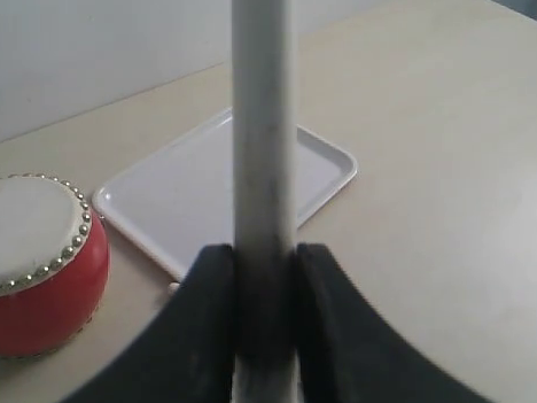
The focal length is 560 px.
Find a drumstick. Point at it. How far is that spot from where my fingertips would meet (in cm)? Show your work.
Where the fingertips would meet: pixel (266, 285), depth ≈ 12.0 cm
Drumstick: pixel (264, 48), depth ≈ 10.6 cm
Forward = object depth - fingertip depth = 10.6 - 12.0 = -1.4 cm
Right of the fingertips ≈ -0.1 cm
Down from the fingertips ≈ -4.8 cm
Distance = √(forward² + right² + down²) = √((-1.4)² + (-0.1)² + (-4.8)²) = 5.0 cm
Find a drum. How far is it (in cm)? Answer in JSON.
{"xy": [16, 261], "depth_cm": 42.0}
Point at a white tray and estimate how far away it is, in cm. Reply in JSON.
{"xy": [170, 203], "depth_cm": 60.9}
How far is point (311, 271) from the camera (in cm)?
10.1
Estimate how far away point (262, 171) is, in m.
0.109
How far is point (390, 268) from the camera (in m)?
0.554
